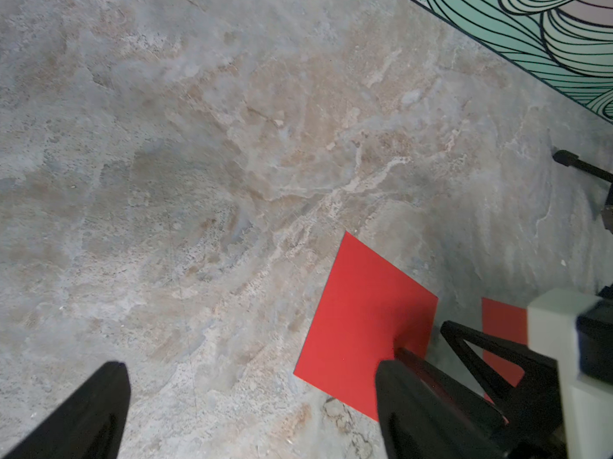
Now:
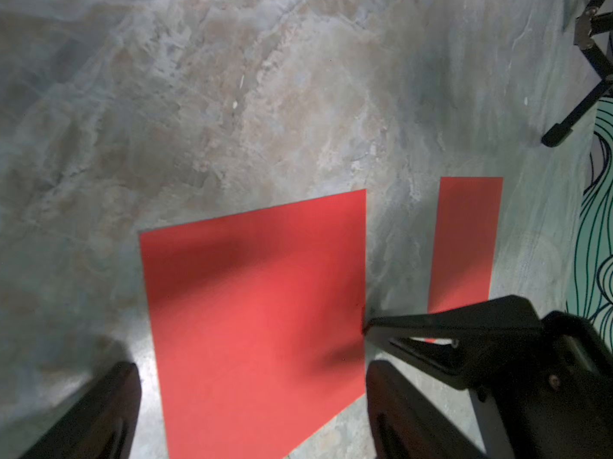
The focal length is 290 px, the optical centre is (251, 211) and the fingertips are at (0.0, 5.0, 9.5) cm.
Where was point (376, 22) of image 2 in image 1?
[425, 204]
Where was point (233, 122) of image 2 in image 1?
[354, 237]
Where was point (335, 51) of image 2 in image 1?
[401, 215]
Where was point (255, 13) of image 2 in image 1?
[366, 198]
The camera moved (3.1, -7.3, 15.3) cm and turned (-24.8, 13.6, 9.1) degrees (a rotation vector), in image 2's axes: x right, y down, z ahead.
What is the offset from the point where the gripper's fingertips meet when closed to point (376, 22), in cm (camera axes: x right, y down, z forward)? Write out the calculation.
In image 1: (425, 204)
Lens distortion: small
With the camera's turn undone = (425, 204) rotated by (24.8, -13.6, -9.1) degrees = (343, 53)
Shift in x = 343 - 376 = -33 px
Pixels from centre = 343 - 251 = 92 px
Depth = (focal length * move right - pixels from centre * move ahead) / shift = (290 * 3.1 - 92 * 15.3) / (-33) = (899 - 1407.6) / (-33) = -508.6 / (-33) = 15.4 cm
Right of the camera ~ 6.7 cm
Down from the camera ~ -9.4 cm
Offset = (right, down, depth) - fingertips = (6.7, -9.4, 15.4) - (0.0, 5.0, 9.5) = (6.7, -14.4, 5.9) cm
Between the fingers? no
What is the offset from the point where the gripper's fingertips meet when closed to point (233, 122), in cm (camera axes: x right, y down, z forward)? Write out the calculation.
In image 1: (354, 237)
Lens distortion: small
With the camera's turn undone = (354, 237) rotated by (24.8, -13.6, -9.1) degrees = (277, 98)
Shift in x = 277 - 233 = 44 px
Pixels from centre = 277 - 251 = 26 px
Depth = (focal length * move right - pixels from centre * move ahead) / shift = (290 * 3.1 - 26 * 15.3) / 44 = (899 - 397.8) / 44 = 501.2 / 44 = 11.4 cm
Right of the camera ~ -0.7 cm
Down from the camera ~ -3.3 cm
Offset = (right, down, depth) - fingertips = (-0.7, -3.3, 11.4) - (0.0, 5.0, 9.5) = (-0.7, -8.3, 1.9) cm
Between the fingers? no
